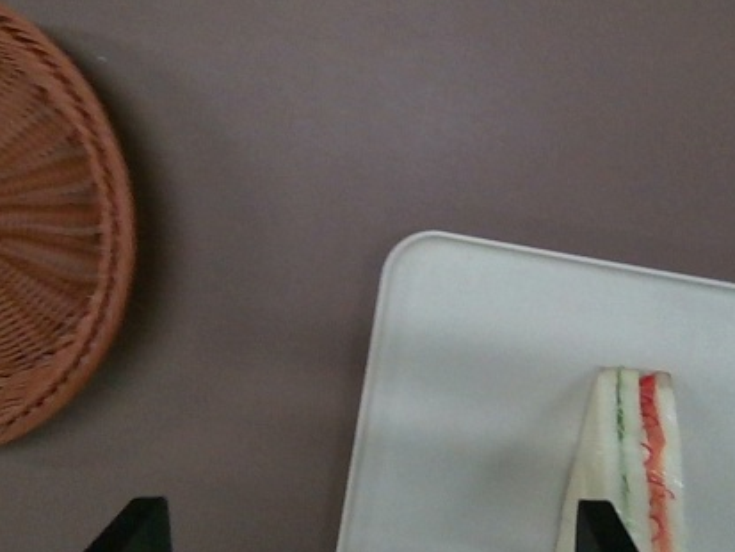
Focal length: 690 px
What distance separates point (136, 380) from the camera (centimetres)? No need to be exact. Return JSON.
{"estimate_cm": 49}
Quick sanity check: point (728, 399) more than 100 cm out from the camera? Return JSON.
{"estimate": false}
Using depth, how far is point (661, 237) from point (524, 371) (centimetres)? No need to be exact. Return JSON.
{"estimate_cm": 13}
